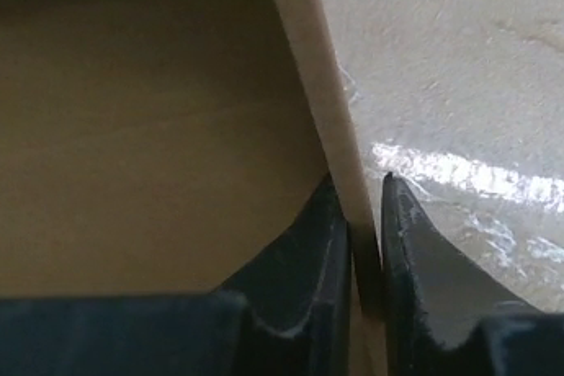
Question: How far would my fingertips travel in a straight line to get to the box located at <94, 152> in mm? Leave out the unit.
Answer: 64

